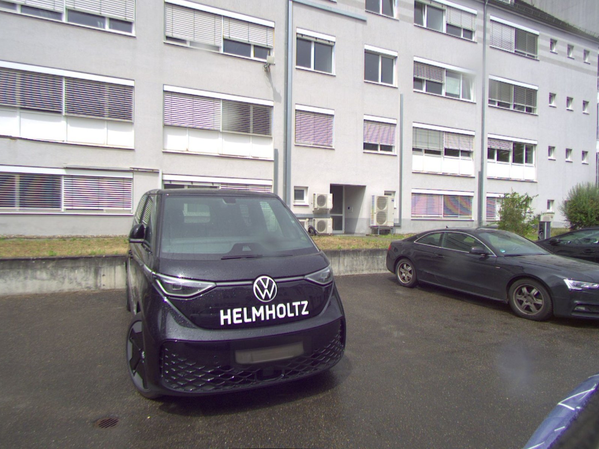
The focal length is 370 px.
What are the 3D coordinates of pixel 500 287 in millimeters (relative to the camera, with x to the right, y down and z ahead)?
(3388, 1019, 6599)

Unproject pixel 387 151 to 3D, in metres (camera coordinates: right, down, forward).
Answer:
(4.06, -3.29, 17.63)

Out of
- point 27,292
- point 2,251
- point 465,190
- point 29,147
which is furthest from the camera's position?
point 465,190

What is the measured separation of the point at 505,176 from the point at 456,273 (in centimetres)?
1650

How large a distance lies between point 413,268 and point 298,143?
8.33 m

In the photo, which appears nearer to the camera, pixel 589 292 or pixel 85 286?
pixel 589 292

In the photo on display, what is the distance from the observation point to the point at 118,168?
12.1 meters

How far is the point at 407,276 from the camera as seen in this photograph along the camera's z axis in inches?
341

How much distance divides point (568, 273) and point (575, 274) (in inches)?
4.9

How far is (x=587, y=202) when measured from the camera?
1800cm

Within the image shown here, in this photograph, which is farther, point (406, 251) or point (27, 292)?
point (406, 251)

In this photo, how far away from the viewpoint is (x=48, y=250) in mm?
7500

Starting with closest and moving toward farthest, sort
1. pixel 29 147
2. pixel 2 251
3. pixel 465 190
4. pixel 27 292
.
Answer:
pixel 27 292
pixel 2 251
pixel 29 147
pixel 465 190

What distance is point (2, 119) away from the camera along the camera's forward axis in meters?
10.8

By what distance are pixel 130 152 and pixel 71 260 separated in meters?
6.35

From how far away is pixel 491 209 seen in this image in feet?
68.0

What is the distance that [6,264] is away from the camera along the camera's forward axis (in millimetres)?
6455

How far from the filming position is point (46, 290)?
6.76 meters

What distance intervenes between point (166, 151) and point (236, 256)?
10.8 meters

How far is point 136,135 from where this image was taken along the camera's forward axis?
1241cm

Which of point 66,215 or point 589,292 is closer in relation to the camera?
point 589,292

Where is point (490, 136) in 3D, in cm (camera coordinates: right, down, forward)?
(1019, -454, 2072)

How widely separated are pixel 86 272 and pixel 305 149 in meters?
10.2
